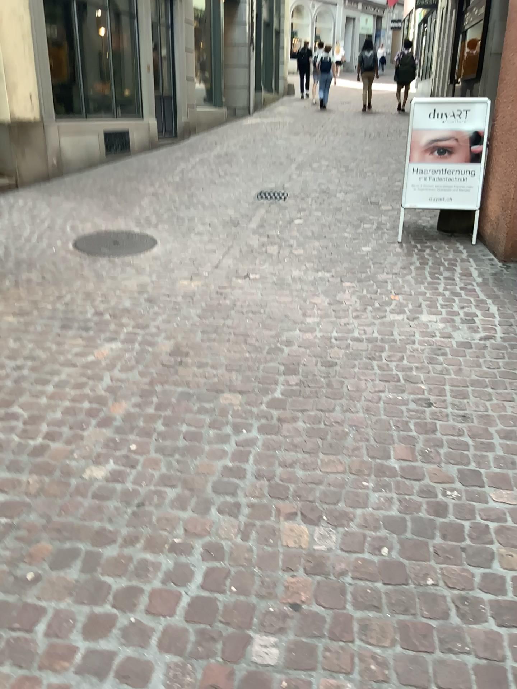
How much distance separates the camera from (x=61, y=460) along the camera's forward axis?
243cm

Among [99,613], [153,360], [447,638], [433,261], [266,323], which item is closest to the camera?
[447,638]

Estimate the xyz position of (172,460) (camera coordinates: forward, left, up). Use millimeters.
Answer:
(2420, 358, -519)

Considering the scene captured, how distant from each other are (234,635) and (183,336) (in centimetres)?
206

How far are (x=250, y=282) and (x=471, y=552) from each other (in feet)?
9.03

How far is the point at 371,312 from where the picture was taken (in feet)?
12.2

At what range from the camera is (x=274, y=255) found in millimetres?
4871

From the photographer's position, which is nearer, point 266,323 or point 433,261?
point 266,323

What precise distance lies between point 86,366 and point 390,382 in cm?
163

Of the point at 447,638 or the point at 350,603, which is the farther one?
the point at 350,603

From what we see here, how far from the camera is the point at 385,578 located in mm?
1827

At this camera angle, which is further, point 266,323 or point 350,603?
point 266,323

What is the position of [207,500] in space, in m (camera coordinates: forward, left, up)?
(2.19, 0.19, -0.62)

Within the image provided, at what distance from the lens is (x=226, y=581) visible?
6.02 ft

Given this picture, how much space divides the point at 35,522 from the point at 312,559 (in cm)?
102

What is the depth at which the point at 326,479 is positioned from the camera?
229cm

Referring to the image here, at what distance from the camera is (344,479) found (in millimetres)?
2281

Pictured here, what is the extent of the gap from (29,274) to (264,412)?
2608 mm

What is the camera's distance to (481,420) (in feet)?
8.55

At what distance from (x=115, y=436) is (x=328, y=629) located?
4.27 ft

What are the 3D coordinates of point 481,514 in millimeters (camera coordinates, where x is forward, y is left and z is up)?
(2076, -811, -640)

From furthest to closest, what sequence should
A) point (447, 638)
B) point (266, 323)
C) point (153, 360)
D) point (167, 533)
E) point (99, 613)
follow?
point (266, 323) > point (153, 360) > point (167, 533) > point (99, 613) > point (447, 638)

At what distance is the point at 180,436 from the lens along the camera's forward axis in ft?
8.44
